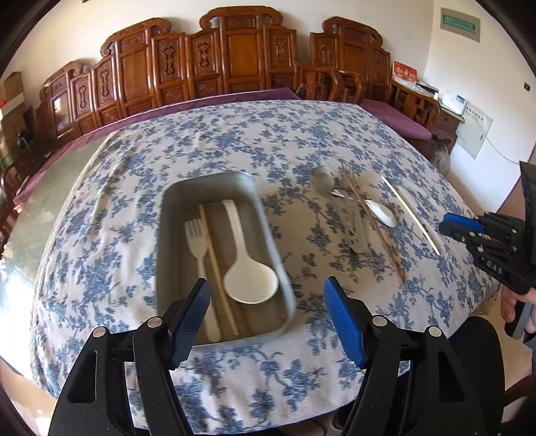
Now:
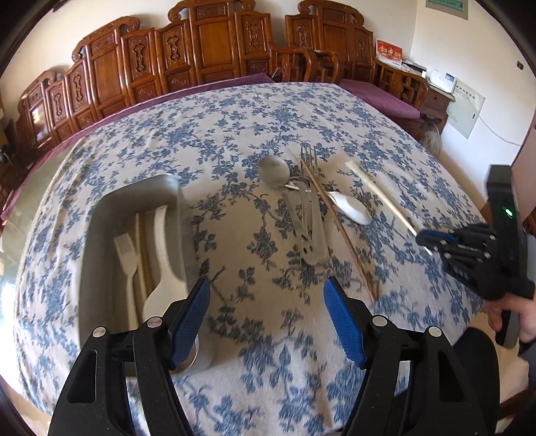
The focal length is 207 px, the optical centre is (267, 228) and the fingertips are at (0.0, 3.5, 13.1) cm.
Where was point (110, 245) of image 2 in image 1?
[175, 230]
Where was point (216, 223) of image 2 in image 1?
[279, 218]
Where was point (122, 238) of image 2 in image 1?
[194, 223]
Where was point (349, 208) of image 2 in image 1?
[381, 214]
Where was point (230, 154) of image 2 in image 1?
[280, 162]
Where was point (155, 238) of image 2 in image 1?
[231, 224]
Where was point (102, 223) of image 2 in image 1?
[169, 208]
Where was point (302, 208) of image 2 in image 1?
[346, 211]
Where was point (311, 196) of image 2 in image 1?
[352, 202]
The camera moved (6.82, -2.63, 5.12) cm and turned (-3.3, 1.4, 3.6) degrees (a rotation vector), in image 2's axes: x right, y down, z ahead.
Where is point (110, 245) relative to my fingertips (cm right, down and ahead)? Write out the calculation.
Match in image 1: (175, 230)
Lens distortion: too large to triangulate
Depth ~ 20.5 cm
Right of the camera ~ -19.9 cm
Down from the camera ~ 2.2 cm
Offset = (right, down, depth) - fingertips = (-19.9, 2.2, 20.5) - (0.0, 3.5, 13.1) = (-19.9, -1.3, 7.4) cm
Between the fingers? no
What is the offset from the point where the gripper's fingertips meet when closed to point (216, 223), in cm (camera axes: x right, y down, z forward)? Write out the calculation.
Match in image 1: (279, 218)
Lens distortion: small
Without the rotation = (279, 218) rotated by (3.3, -1.4, -3.6) degrees = (273, 205)
Disparity in x = 273 - 216 = 57 px
Pixels from centre = 273 - 267 = 6 px
Depth = (focal length * move right - pixels from centre * move ahead) / disparity = (207 * 6.82 - 6 * 5.12) / 57 = (1411.74 - 30.72) / 57 = 1381.02 / 57 = 24.2 cm
Right of the camera ~ -6.1 cm
Down from the camera ~ -0.5 cm
Offset = (right, down, depth) - fingertips = (-6.1, -0.5, 24.2) - (0.0, 3.5, 13.1) = (-6.1, -4.0, 11.1) cm
Between the fingers? no
